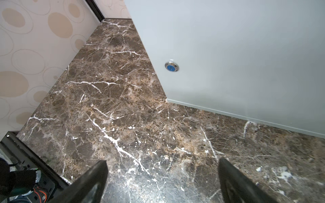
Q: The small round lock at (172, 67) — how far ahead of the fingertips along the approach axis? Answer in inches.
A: 5.8
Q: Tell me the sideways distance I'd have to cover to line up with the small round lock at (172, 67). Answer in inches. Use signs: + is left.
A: -0.8
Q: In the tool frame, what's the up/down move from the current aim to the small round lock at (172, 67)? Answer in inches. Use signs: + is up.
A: 1.7
